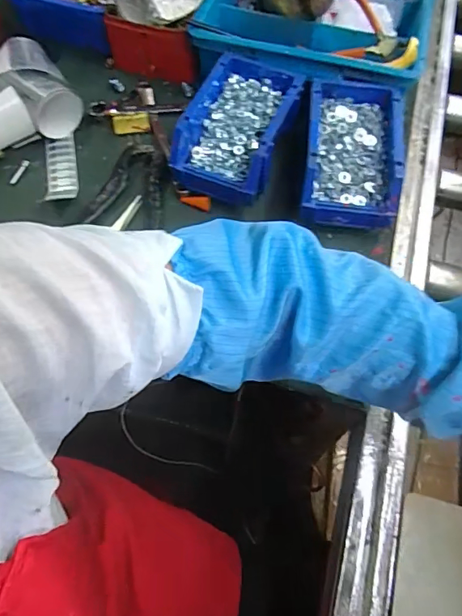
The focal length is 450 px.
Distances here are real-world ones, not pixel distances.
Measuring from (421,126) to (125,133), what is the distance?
400 millimetres

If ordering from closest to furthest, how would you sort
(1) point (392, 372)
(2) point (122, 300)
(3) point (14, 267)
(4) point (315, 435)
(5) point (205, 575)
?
(3) point (14, 267)
(2) point (122, 300)
(1) point (392, 372)
(5) point (205, 575)
(4) point (315, 435)

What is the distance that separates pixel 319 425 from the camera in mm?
801

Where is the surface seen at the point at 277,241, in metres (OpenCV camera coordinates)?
(0.030, -0.043, 0.284)

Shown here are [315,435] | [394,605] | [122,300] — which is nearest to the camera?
[122,300]

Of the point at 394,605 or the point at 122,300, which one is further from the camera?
the point at 394,605

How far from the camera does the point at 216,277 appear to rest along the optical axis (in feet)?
0.85

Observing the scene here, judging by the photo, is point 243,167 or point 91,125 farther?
point 91,125

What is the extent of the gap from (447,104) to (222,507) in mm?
768

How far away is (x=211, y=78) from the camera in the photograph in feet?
1.71

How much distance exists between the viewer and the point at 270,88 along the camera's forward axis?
0.54m

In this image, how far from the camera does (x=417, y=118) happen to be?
605 millimetres

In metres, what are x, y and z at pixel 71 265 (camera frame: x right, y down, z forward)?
(-0.073, -0.021, 0.215)

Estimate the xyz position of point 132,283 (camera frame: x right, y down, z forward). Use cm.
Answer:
(-4.8, -1.3, 22.7)

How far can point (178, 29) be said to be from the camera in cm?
54.7

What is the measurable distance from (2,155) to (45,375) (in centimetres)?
44.6

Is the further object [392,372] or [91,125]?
[91,125]

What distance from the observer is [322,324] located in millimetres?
281

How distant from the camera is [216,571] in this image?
1.590 feet

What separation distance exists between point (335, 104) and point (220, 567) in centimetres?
53.2

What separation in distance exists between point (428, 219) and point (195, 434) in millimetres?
558

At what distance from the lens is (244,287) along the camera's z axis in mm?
262

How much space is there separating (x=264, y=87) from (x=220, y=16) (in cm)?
13.6
